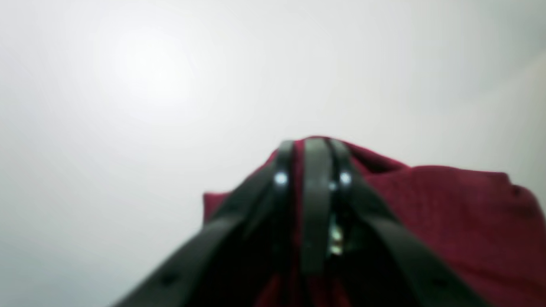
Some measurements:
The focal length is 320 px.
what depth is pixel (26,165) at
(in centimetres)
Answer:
15.5 centimetres
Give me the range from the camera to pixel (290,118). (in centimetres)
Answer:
18.3 centimetres
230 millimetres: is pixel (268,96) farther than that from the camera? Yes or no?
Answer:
no
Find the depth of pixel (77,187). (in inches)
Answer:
6.2 inches
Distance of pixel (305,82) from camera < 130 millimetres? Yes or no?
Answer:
no
